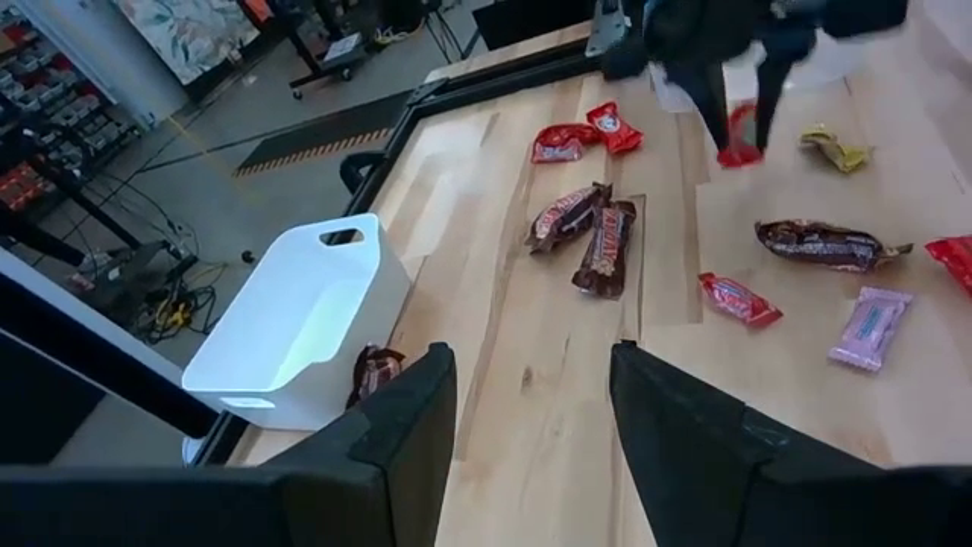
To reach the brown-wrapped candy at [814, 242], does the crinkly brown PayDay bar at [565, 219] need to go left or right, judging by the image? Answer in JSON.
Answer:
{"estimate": "right"}
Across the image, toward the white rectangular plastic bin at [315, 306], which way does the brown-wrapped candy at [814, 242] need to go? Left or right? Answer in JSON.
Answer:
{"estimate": "left"}
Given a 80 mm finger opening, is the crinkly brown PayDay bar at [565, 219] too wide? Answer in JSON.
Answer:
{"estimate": false}
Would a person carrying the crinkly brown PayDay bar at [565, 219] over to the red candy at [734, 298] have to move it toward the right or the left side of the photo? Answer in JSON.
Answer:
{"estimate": "right"}
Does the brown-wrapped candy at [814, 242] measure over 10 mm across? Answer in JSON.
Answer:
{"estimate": true}
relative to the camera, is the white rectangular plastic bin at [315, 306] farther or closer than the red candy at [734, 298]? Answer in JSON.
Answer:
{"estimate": "farther"}
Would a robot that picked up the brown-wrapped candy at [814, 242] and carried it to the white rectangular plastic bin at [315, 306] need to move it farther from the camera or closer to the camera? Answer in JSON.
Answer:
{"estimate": "farther"}
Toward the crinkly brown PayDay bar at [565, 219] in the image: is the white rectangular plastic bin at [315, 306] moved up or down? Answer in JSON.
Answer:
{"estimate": "up"}
